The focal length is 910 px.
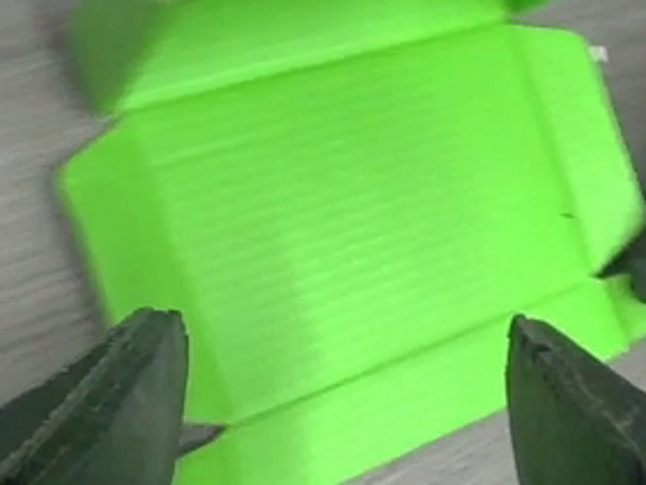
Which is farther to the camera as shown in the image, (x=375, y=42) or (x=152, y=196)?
(x=375, y=42)

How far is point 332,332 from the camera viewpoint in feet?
0.744

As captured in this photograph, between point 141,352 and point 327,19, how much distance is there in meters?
0.133

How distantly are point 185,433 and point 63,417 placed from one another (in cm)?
12.1

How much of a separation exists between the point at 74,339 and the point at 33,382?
1.3cm

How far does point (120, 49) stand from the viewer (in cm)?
18.4

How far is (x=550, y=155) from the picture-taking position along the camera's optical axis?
256mm

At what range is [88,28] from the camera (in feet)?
0.654

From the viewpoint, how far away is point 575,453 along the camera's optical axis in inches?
3.98

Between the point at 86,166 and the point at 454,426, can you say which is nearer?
the point at 86,166

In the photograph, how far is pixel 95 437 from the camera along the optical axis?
0.319ft

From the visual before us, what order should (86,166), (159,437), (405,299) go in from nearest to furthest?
(159,437) < (86,166) < (405,299)

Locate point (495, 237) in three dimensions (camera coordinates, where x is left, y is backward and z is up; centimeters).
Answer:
(-4.7, -24.6, 0.1)

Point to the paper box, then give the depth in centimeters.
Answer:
(364, 208), 23.4 centimeters

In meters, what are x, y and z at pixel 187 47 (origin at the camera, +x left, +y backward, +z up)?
(0.032, -0.216, 0.047)

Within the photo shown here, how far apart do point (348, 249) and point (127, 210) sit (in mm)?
56

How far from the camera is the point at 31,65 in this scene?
214 millimetres

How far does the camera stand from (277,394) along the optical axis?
22.0cm
